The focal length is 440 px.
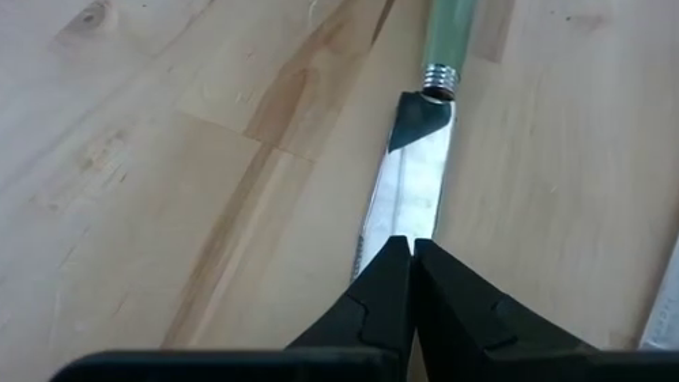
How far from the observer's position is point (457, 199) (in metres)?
0.10

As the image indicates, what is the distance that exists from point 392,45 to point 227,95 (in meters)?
0.04

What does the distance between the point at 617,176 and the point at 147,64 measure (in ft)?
0.38

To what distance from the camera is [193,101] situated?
0.10m

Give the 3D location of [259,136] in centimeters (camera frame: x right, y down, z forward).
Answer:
(-1.7, -1.2, 9.5)

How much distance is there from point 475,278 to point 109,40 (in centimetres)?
9.8

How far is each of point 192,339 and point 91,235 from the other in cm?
2.6

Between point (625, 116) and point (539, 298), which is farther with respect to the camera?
point (625, 116)

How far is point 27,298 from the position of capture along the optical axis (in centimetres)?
7.7

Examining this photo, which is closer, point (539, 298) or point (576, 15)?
point (539, 298)

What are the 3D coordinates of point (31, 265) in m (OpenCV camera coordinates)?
(-0.052, 0.013, 0.079)

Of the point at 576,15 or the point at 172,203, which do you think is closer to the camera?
the point at 172,203

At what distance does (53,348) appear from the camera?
0.07 meters

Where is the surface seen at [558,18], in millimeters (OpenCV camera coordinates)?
(65, -51, 124)

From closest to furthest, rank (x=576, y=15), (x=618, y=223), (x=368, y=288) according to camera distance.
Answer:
(x=368, y=288) < (x=618, y=223) < (x=576, y=15)

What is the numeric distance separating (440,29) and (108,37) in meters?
0.08

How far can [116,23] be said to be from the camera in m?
0.11

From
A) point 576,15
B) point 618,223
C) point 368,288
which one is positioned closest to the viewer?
point 368,288

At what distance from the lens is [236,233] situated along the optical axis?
0.08 metres

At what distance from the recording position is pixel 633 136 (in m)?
0.11

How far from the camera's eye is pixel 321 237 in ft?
0.28

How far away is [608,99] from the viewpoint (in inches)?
4.48

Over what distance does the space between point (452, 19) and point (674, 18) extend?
76 mm
